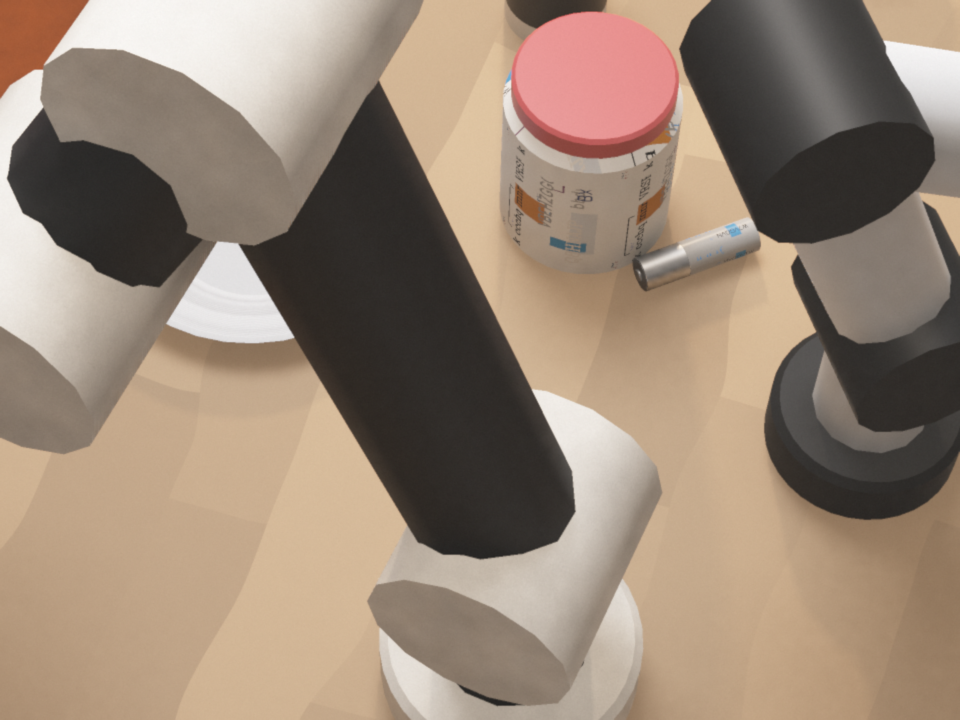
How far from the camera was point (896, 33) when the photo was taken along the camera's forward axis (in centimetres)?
127.4

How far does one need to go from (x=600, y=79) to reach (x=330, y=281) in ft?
1.165

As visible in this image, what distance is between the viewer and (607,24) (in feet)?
3.703

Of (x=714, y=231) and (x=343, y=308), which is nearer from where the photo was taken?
(x=343, y=308)

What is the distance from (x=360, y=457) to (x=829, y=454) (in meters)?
0.228

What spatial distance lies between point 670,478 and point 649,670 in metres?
0.103

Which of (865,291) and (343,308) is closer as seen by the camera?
(343,308)

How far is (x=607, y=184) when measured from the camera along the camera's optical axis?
1.115 meters

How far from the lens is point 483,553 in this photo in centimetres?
91.3

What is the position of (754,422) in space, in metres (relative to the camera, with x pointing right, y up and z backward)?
(0.136, -0.031, -1.145)

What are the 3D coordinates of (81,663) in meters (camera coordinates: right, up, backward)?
(-0.185, -0.141, -1.073)

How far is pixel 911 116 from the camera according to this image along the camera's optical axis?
0.838m

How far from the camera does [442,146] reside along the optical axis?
123.0 cm

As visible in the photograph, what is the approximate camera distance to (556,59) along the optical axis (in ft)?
3.664

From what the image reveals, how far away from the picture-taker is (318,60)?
2.352ft

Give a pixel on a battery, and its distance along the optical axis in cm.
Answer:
(696, 254), 117.6 cm

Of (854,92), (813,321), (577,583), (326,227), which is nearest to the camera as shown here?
(326,227)

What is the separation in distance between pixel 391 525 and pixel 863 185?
345mm
